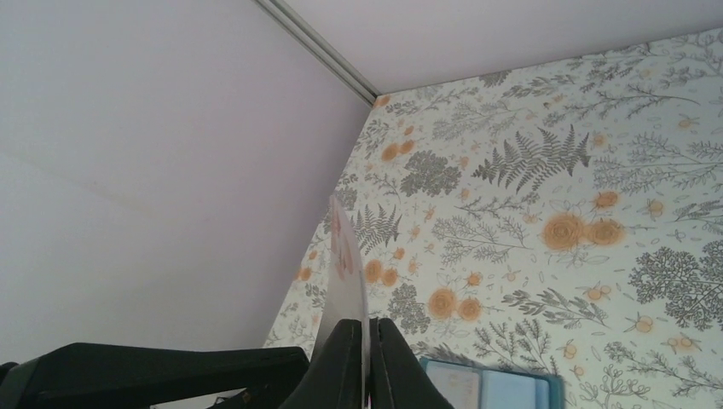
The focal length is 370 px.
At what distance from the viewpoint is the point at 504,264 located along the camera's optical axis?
0.448m

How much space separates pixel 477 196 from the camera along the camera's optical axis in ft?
1.709

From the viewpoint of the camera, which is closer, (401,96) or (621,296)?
(621,296)

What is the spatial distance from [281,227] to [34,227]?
39.1 cm

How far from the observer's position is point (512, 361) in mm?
393

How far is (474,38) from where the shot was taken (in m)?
0.567

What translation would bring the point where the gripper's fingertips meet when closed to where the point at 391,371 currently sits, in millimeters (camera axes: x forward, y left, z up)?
(-32, -3, 5)

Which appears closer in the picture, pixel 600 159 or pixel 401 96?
pixel 600 159

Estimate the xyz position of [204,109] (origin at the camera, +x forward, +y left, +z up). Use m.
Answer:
(0.645, 0.281, 0.174)

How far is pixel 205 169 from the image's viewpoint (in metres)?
0.659

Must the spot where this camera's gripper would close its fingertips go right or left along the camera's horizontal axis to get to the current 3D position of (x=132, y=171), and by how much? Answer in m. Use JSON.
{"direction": "left", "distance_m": 0.376}

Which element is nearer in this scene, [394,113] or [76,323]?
[76,323]

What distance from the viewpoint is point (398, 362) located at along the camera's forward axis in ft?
0.221

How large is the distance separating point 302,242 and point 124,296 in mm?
339

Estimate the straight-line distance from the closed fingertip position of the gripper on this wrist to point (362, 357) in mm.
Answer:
15

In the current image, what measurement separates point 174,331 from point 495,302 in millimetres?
561

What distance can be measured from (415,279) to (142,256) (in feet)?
1.497

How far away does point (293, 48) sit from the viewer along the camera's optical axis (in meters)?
0.736

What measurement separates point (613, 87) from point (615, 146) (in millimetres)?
90

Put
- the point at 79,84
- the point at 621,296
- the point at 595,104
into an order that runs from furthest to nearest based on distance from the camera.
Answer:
the point at 79,84, the point at 595,104, the point at 621,296

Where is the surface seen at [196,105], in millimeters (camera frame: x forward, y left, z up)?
(636, 291, 179)

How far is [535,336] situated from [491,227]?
0.483ft

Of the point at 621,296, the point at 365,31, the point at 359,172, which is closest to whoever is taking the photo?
the point at 621,296

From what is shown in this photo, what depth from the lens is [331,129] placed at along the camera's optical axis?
0.815 metres

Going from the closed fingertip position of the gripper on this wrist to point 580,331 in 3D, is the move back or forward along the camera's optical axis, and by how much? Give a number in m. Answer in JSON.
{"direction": "forward", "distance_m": 0.267}

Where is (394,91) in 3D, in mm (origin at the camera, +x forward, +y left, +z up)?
(814, -69, 259)

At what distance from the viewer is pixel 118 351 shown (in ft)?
0.380
